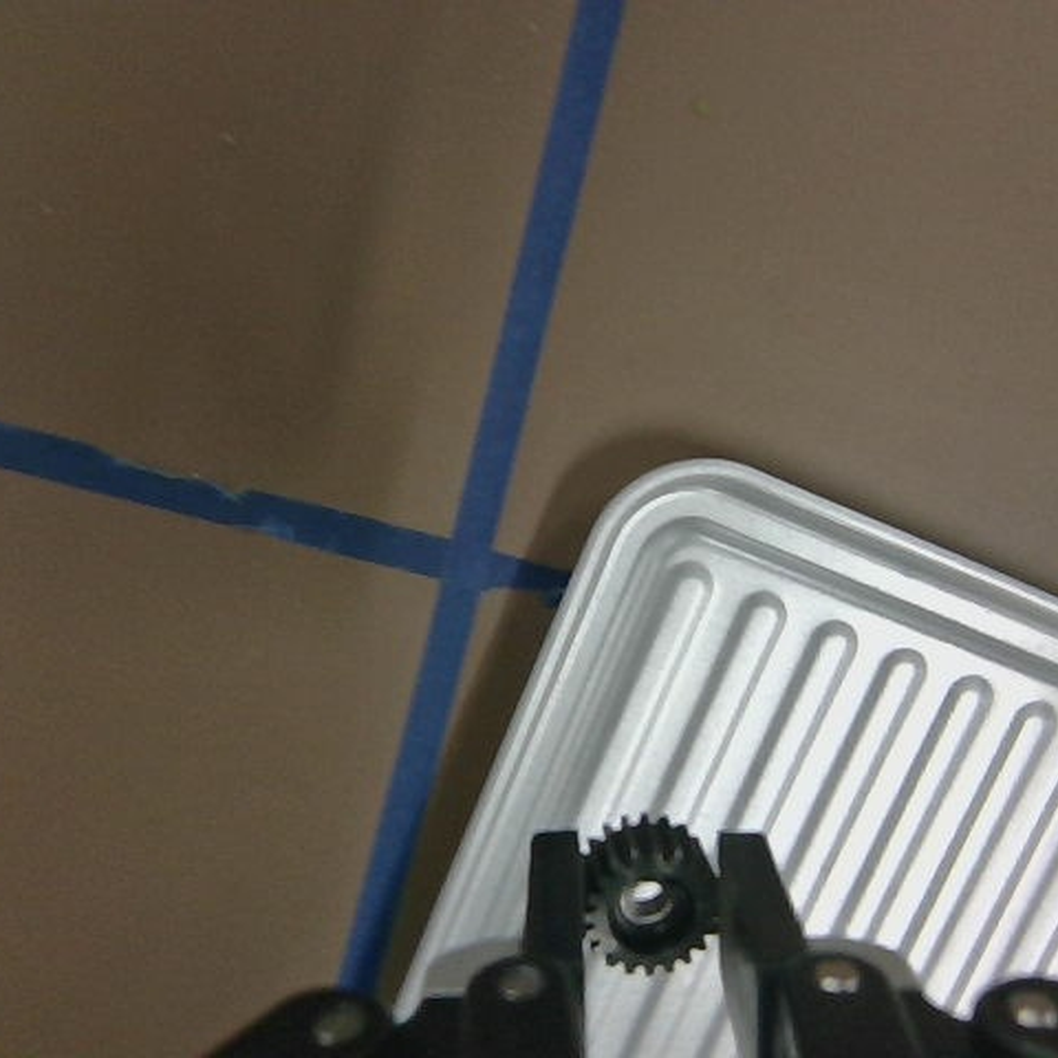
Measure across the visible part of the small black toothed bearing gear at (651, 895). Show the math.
Real size ~ 2.3 cm
Edge pixels: (651, 821), (651, 973)
Size in pixels = 973 - 821 = 152 px
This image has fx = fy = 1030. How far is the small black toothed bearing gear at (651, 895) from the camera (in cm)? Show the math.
Depth = focal length * real size / size in pixels = 1030 * 2.3 / 152 = 15.6 cm
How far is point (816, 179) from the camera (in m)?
0.23
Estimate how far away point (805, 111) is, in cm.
23.0
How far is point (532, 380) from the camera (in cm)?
23.3
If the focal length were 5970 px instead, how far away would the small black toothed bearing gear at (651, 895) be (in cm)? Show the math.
Depth = focal length * real size / size in pixels = 5970 * 2.3 / 152 = 90.3 cm
